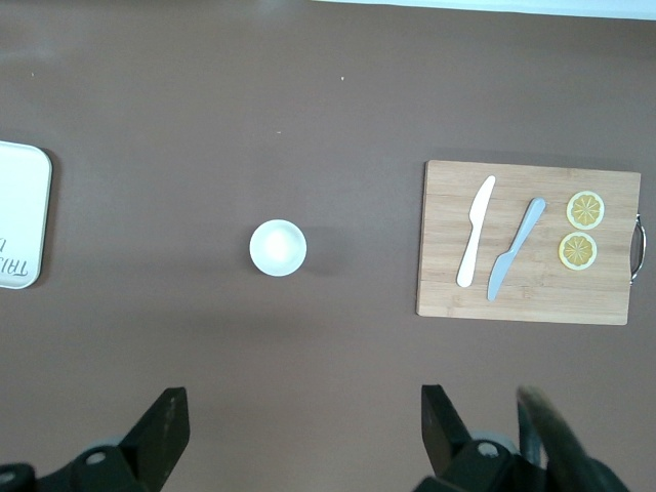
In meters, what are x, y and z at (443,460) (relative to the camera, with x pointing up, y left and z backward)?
(-0.064, -0.034, -0.119)

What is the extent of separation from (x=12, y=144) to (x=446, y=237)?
676mm

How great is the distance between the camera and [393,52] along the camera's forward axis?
0.602 metres

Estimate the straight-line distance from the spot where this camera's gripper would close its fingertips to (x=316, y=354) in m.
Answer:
0.467

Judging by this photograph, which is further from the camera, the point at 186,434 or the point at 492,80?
the point at 492,80

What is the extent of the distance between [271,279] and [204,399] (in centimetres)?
21.7

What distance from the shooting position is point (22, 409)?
2.026ft

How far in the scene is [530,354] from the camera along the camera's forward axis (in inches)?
24.40

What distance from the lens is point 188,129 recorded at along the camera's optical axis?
1.984 ft

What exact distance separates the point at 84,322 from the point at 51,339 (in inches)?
2.32

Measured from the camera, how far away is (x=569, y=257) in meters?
0.603

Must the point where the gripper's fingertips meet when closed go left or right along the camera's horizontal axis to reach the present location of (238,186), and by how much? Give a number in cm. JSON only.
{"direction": "left", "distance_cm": 13.1}

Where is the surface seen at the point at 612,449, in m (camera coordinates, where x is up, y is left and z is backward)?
(-0.322, -0.450, -0.627)

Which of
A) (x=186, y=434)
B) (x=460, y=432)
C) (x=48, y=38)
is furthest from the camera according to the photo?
(x=48, y=38)

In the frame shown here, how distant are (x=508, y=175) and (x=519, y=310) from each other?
0.206m

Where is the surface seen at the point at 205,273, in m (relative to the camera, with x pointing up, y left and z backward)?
(-0.040, 0.193, -0.613)

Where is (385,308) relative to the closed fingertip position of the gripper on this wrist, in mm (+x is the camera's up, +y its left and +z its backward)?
(-34, -97, -453)

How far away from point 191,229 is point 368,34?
15.87 inches

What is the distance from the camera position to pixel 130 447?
0.371 feet

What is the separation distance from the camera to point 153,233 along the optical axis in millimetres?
610

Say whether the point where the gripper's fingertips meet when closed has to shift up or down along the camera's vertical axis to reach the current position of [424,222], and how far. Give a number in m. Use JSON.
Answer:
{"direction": "up", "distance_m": 0.097}

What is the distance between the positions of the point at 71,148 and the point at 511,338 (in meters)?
0.745

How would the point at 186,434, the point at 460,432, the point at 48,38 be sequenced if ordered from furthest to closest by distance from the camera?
the point at 48,38, the point at 186,434, the point at 460,432

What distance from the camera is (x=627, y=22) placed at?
60.3cm

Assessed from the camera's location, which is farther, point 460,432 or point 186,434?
point 186,434

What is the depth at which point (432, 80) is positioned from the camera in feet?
1.982
